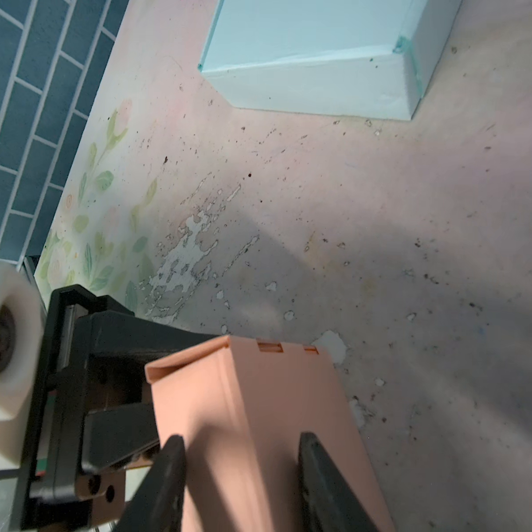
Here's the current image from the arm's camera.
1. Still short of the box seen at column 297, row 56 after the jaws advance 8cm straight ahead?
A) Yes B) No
A
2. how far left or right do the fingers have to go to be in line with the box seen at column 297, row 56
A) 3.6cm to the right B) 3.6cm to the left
A
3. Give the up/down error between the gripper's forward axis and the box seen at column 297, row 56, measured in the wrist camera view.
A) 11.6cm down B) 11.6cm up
B
